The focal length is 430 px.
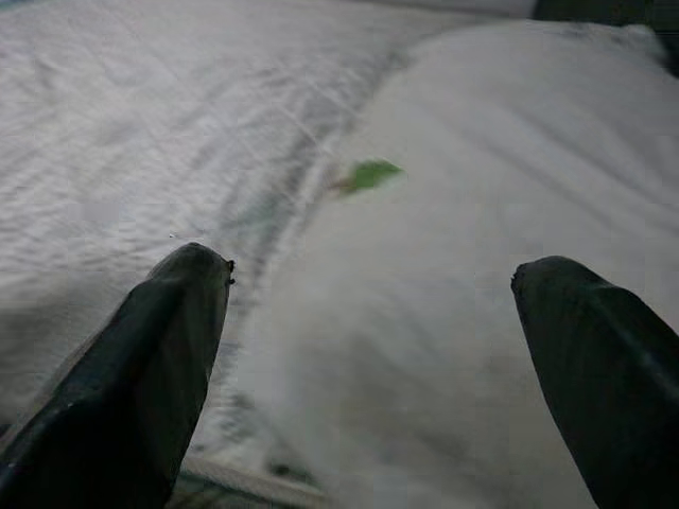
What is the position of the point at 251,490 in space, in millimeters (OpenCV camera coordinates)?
(-53, 143, 258)

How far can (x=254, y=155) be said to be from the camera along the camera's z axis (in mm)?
548

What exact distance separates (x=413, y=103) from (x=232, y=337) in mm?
227

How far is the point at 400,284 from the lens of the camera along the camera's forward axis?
224mm

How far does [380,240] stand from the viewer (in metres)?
0.245

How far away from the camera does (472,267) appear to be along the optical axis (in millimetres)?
215

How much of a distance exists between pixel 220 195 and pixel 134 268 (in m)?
0.132

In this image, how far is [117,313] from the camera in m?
0.068

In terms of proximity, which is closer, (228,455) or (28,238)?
(228,455)

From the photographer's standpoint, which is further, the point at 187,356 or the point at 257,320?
the point at 257,320

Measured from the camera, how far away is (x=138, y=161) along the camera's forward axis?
51.4 cm

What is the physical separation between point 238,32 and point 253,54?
15.9 centimetres

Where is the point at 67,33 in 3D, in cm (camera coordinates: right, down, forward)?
(-55.2, -44.0, 87.8)

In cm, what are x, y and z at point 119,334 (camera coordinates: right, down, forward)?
(-3.2, 1.2, 6.2)

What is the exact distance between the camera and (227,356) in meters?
0.319

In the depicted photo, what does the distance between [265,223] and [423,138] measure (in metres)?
0.211

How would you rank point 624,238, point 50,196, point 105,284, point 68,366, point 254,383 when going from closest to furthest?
point 68,366 → point 624,238 → point 254,383 → point 105,284 → point 50,196

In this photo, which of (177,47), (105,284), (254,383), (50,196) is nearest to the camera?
(254,383)

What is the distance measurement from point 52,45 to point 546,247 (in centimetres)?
96.1

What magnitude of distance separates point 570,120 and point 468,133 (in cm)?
6.2

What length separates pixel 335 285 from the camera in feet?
0.793

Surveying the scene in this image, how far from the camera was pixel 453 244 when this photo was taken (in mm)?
225

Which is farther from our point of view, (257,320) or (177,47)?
(177,47)
